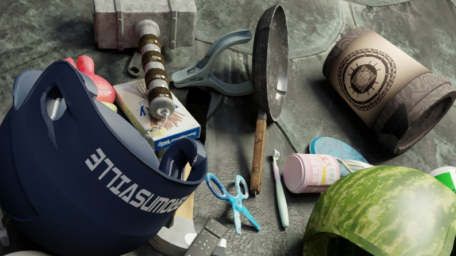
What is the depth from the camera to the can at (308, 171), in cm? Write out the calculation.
Opposite edges: (282, 173), (340, 173)
Physical size across the view ≈ 9.9 cm
Apparent size = 340 − 282 = 58 px
Focal length ≈ 530 px
Distance from the camera = focal length × physical size / apparent size = 530 × 9.9 / 58 = 90.5 cm
